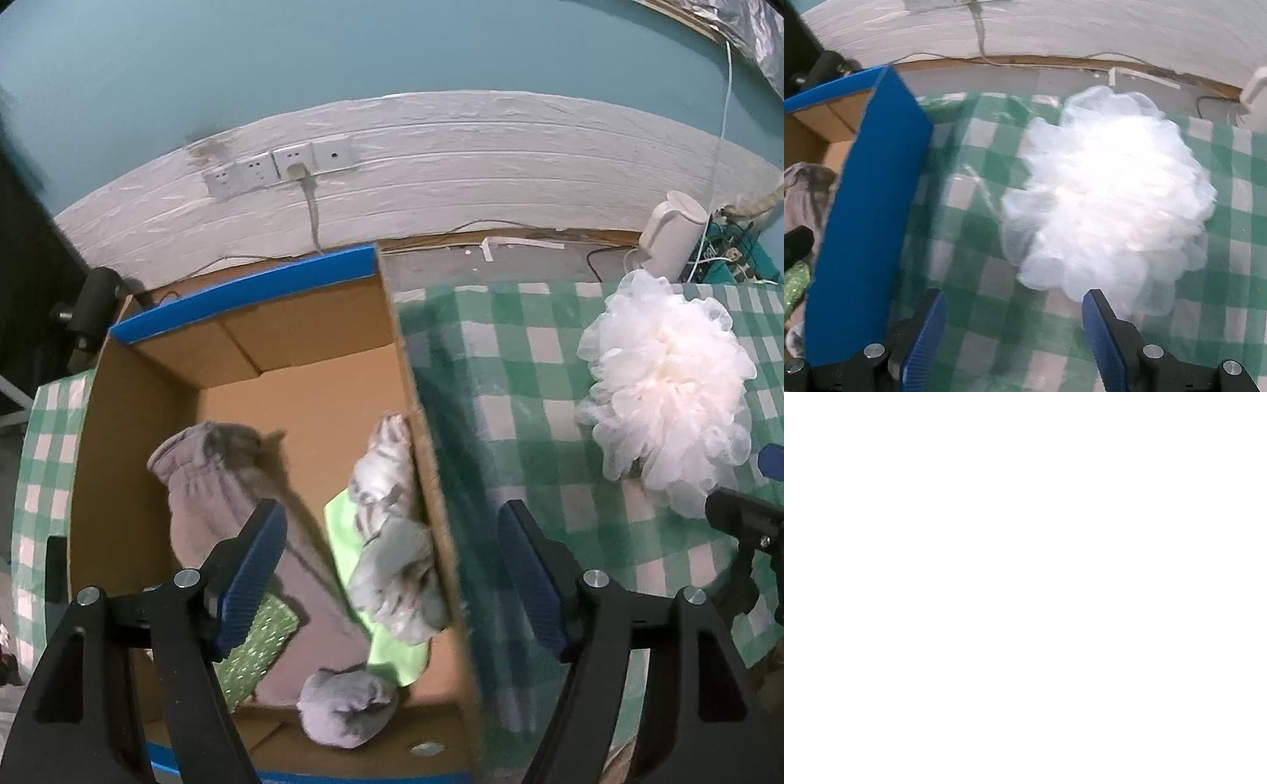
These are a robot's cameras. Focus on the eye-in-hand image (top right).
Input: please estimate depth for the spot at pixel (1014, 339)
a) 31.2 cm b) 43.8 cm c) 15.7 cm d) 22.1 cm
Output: d
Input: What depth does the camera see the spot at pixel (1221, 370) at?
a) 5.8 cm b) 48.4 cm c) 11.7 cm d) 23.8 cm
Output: a
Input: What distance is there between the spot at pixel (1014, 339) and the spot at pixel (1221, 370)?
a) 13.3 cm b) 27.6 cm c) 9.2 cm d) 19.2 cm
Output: d
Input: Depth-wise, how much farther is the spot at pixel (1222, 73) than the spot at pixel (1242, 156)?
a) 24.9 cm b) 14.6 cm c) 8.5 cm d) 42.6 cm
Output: d
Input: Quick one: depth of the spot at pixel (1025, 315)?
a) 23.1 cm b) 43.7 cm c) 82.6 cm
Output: a
